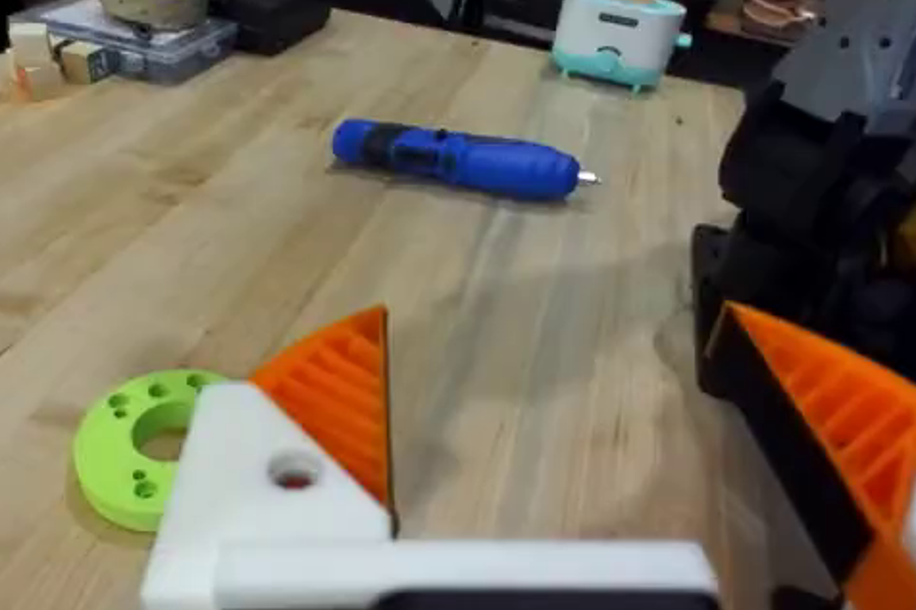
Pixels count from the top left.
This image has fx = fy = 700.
How long does the blue screwdriver measure from end to end? (in mm) Answer: 226 mm
How broad is the blue screwdriver? (in mm) Answer: 40 mm
